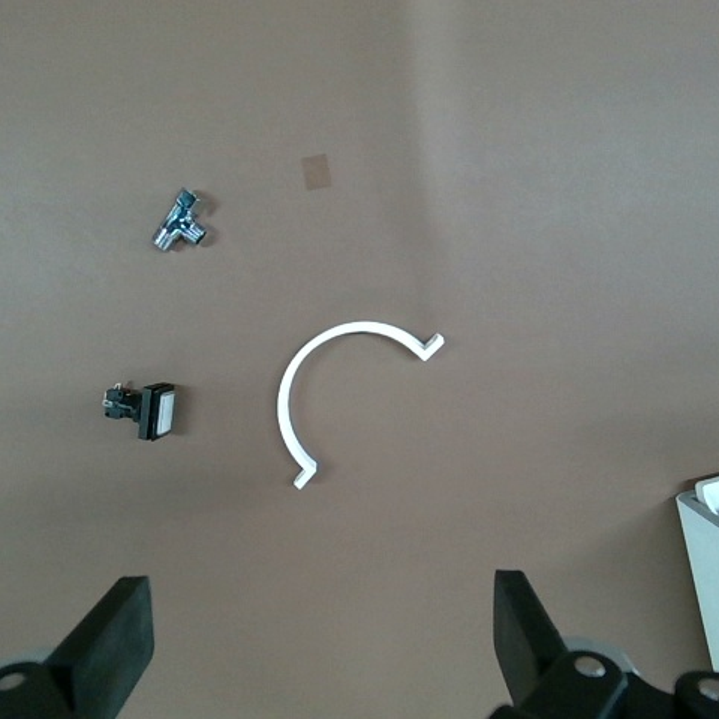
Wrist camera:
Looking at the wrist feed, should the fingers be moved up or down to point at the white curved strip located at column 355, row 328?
up

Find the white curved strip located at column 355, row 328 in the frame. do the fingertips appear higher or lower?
lower

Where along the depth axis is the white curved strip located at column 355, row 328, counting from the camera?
about 54.6 cm

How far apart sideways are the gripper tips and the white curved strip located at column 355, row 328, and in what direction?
0.3 cm right

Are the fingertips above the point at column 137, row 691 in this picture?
yes

